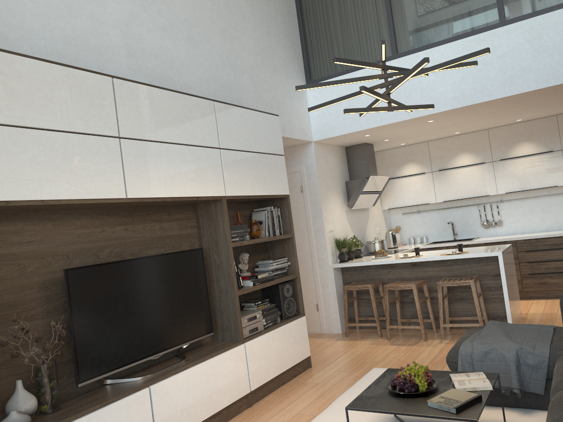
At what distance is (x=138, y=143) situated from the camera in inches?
127

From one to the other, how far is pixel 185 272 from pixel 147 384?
914 millimetres

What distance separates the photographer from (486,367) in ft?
10.6

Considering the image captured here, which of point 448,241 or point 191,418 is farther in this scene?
point 448,241

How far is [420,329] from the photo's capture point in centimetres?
567

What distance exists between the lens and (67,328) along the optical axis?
298cm

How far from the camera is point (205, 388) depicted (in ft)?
11.3

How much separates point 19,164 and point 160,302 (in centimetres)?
139

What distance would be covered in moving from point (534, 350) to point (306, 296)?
3.39 meters

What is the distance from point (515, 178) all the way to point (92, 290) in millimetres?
5887

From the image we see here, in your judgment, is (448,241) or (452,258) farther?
(448,241)

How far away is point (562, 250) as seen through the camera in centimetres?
628

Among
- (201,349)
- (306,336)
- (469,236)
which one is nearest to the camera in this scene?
(201,349)

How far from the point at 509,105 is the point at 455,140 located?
180cm

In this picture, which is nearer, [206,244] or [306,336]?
[206,244]

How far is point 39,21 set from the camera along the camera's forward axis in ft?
10.2

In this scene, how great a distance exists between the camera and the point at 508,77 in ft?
16.1

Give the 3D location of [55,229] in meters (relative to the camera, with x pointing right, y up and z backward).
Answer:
(-1.39, -0.11, -3.00)

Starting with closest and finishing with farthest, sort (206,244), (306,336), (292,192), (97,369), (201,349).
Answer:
(97,369) → (201,349) → (206,244) → (306,336) → (292,192)

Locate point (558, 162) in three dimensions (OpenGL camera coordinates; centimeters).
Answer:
(370, 64, -650)

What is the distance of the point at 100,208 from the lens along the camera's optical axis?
3.29 metres

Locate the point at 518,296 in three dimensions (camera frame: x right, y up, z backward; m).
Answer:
(2.72, -0.99, -5.59)

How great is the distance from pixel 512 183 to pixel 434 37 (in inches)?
104
